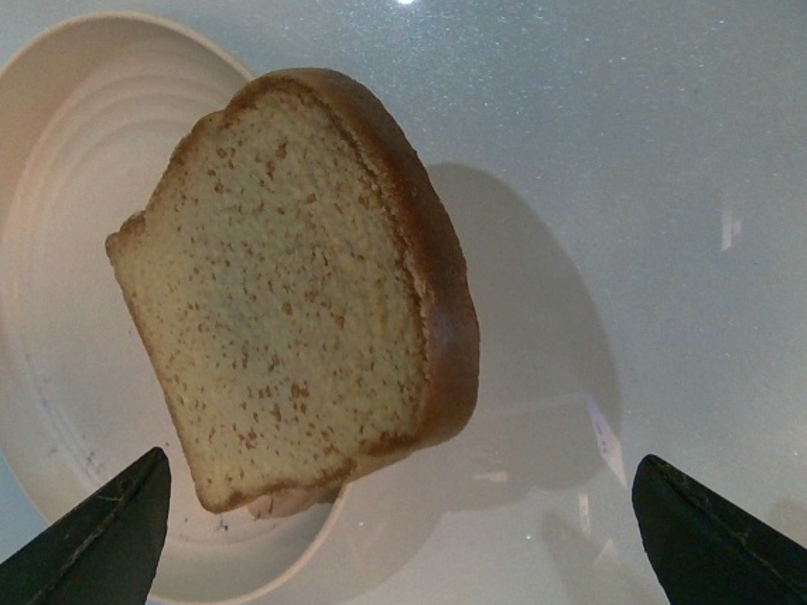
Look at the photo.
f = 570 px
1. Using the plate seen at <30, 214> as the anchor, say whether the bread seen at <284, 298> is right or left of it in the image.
right
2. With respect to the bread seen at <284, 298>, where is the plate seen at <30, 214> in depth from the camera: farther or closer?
farther
